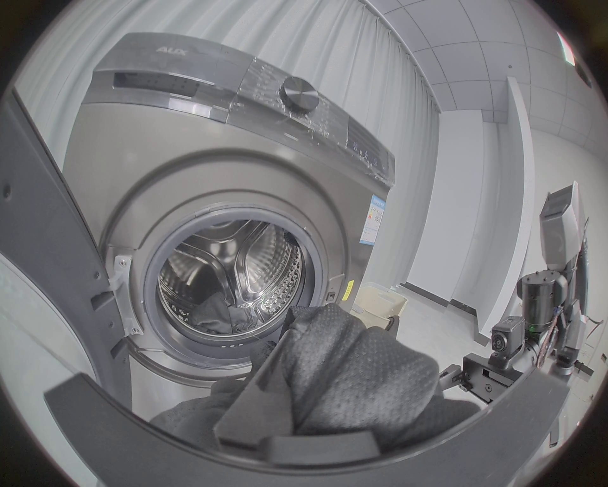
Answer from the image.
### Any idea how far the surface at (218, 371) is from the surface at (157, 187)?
approximately 0.359 m

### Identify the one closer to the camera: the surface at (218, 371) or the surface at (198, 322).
the surface at (218, 371)

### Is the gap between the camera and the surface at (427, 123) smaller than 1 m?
no

